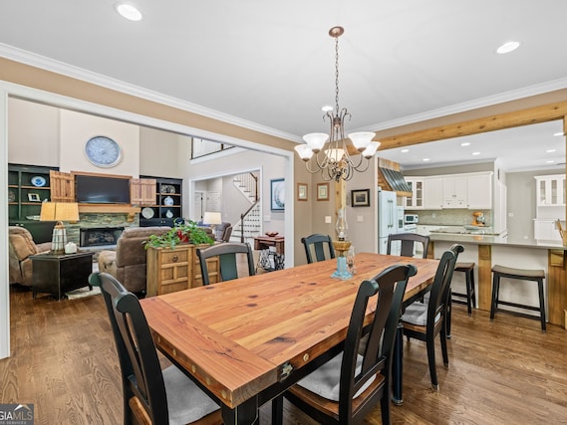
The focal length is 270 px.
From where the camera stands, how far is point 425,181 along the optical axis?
718 centimetres

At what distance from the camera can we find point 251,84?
2.89 m

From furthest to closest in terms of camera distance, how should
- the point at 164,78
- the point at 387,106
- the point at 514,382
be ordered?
1. the point at 387,106
2. the point at 164,78
3. the point at 514,382

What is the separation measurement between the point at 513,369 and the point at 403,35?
2.75 m

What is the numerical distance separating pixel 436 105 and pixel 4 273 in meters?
4.86

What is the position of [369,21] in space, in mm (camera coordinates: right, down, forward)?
(611, -1361, 1906)

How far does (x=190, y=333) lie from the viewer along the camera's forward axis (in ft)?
3.67

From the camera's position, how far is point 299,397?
4.05 ft

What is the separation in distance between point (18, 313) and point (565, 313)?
20.5 ft

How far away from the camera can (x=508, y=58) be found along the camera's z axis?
2363 millimetres

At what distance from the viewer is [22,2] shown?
181 centimetres

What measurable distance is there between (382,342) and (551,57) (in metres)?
2.92

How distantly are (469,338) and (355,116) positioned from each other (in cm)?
303

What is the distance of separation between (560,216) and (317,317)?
8744 mm

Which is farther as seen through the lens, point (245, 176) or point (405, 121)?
point (245, 176)

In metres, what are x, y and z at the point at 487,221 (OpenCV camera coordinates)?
(4.98, 0.22, 6.46)

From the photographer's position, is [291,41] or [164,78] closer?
[291,41]

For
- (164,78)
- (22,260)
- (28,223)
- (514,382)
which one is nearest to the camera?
(514,382)

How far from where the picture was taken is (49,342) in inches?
103

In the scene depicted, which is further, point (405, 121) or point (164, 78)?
point (405, 121)

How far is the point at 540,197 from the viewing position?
273 inches

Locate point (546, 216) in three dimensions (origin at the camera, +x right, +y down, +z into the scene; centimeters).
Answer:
(687, 11, 690)

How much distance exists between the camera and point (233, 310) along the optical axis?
140cm
